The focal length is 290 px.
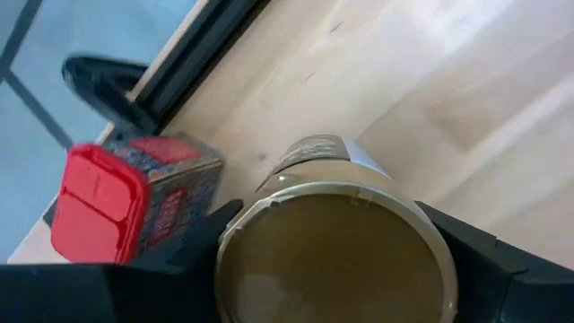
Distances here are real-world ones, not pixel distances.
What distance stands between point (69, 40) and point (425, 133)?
157.8cm

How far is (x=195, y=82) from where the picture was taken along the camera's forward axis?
19.7 cm

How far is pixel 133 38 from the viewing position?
1.110m

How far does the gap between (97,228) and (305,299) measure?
4.32 inches

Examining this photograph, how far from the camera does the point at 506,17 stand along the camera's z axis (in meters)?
0.148

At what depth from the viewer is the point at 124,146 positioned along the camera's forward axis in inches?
5.99

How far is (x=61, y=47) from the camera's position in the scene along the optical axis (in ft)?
4.141

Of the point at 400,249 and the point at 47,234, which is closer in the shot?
the point at 400,249

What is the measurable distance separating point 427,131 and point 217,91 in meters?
0.136

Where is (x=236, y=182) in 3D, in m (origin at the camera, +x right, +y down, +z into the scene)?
(-0.038, 0.013, 0.207)

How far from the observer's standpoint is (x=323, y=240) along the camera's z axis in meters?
0.078

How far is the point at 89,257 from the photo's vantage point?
14.4 cm

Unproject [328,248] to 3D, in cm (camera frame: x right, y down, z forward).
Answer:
(1.0, 2.2, 7.8)

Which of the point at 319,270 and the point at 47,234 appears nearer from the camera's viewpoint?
the point at 319,270

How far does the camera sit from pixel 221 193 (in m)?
0.212

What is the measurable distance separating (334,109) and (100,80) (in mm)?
158

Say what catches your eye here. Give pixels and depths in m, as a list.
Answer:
- red-lidded packet (117, 202): 0.132 m

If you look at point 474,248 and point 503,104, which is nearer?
point 474,248
